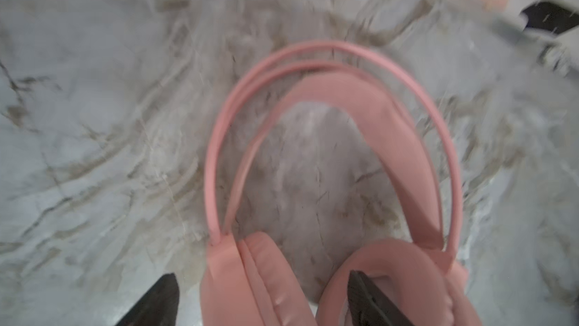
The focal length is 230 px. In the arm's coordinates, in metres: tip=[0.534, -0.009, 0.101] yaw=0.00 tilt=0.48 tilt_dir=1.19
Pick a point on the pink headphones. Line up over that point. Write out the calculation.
Pink headphones: pixel (256, 311)
Going straight down, the gripper lands at: (250, 253)
Error right in the image ≈ 0.000 m
Error up in the image ≈ -0.018 m
Image right, in the arm's axes = (cos(yaw), sin(yaw)) = (cos(0.00), sin(0.00)) = (1.000, 0.000)
Image up, in the arm's axes = (-sin(yaw), cos(yaw)) = (0.000, 1.000)
Move = error right × image right + error up × image up = 0.000 × (1.000, 0.000) + (-0.018) × (0.000, 1.000) = (0.000, -0.018) m
New position = tip + move = (0.534, -0.009) + (0.000, -0.018) = (0.534, -0.027) m
Length of the move = √(0.000² + (-0.018)²) = 0.018 m
Lined up to begin with (within 0.02 m)? 0.018 < 0.02, so yes
